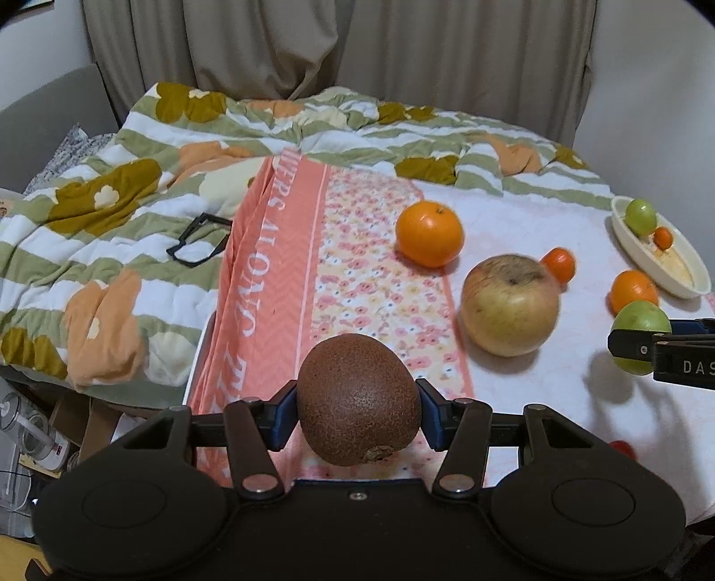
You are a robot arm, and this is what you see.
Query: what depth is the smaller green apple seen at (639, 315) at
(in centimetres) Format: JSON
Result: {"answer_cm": 16.8}
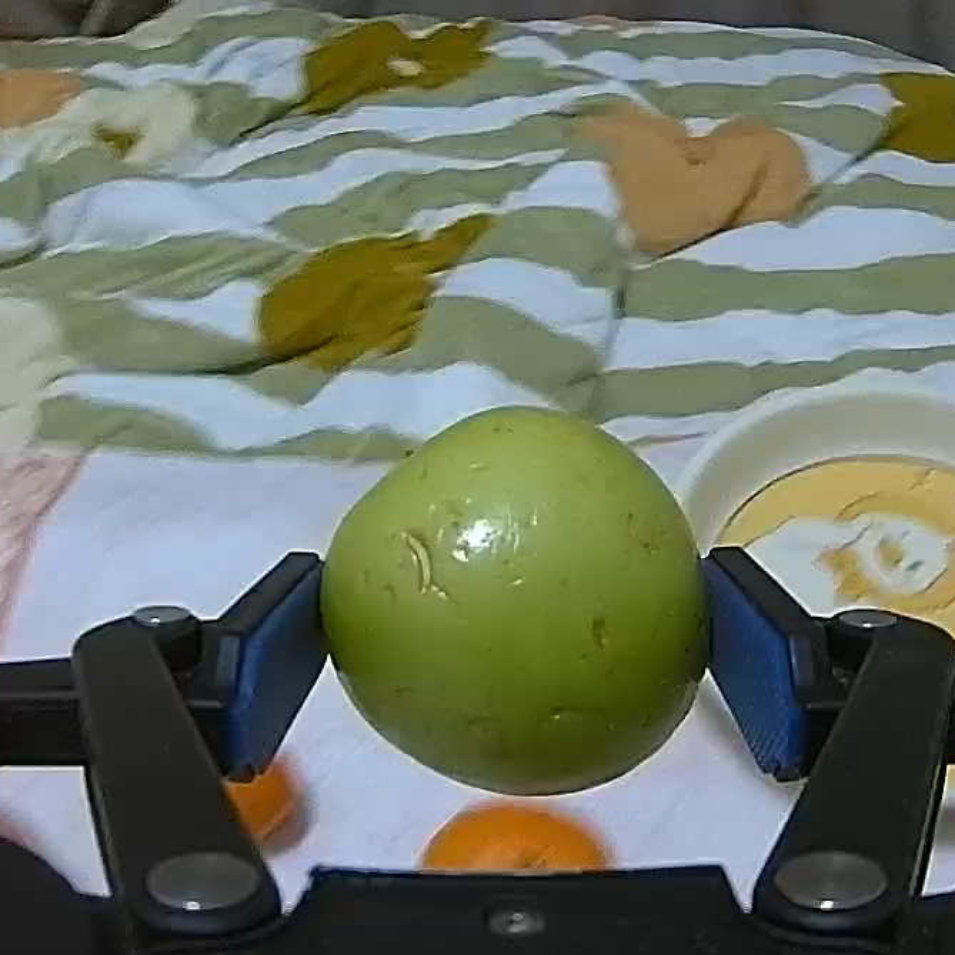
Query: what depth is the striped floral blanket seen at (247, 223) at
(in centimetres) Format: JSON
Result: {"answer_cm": 93.1}
